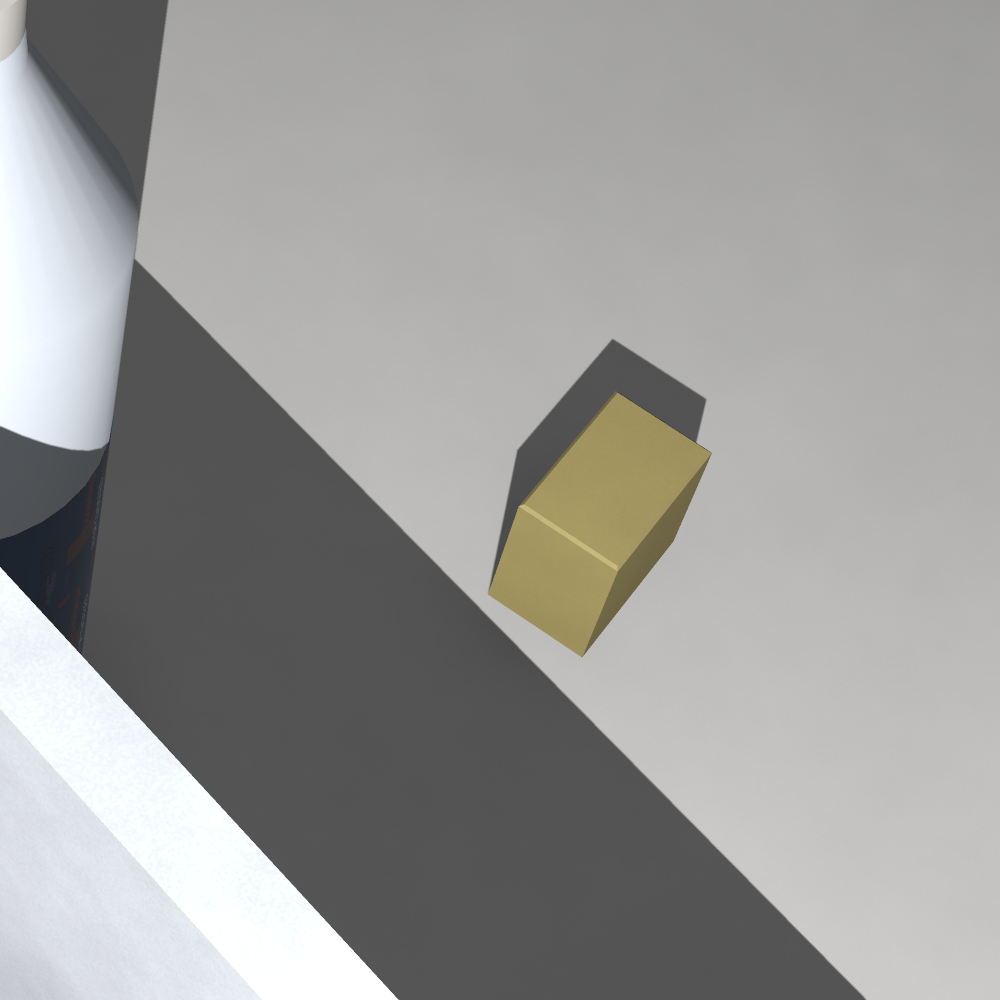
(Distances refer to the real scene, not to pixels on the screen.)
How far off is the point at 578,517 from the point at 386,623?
0.074 metres

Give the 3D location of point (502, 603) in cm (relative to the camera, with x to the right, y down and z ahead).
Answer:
(0.1, 3.2, 90.6)

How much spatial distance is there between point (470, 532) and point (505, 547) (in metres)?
0.038

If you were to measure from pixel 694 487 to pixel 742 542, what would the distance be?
0.148 feet

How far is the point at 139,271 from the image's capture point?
95.4 centimetres

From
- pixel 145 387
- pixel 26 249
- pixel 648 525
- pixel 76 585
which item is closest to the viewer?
pixel 26 249

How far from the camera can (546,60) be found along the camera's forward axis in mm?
1040

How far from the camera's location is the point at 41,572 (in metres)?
0.732

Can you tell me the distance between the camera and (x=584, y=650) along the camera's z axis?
2.946ft

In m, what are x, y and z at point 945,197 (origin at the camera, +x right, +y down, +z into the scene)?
(0.160, -0.109, 1.039)

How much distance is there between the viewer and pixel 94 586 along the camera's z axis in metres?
0.884

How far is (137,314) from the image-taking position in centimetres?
94.4

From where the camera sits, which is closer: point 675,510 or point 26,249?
point 26,249

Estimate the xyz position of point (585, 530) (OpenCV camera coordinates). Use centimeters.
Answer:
(2.6, 0.9, 86.5)

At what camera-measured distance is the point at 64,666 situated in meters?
0.568

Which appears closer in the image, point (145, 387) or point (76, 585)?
point (76, 585)

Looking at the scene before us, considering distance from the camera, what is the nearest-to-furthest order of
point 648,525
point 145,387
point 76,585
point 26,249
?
point 26,249, point 76,585, point 648,525, point 145,387

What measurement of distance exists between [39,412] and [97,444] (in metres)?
0.044

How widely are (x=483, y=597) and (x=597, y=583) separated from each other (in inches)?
2.04

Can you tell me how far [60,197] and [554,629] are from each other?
307mm

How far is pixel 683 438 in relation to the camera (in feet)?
2.922

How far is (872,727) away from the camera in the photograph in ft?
2.980

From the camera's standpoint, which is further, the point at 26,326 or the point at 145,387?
the point at 145,387
